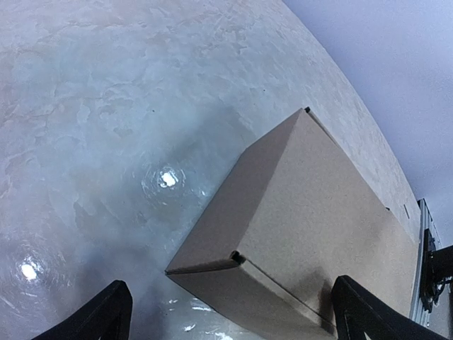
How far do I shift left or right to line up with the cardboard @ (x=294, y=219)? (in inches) right by 1.0
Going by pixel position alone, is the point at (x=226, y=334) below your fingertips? yes
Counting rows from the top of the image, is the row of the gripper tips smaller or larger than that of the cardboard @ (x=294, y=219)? larger
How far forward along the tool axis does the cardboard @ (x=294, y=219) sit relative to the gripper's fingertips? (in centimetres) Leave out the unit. 1.7
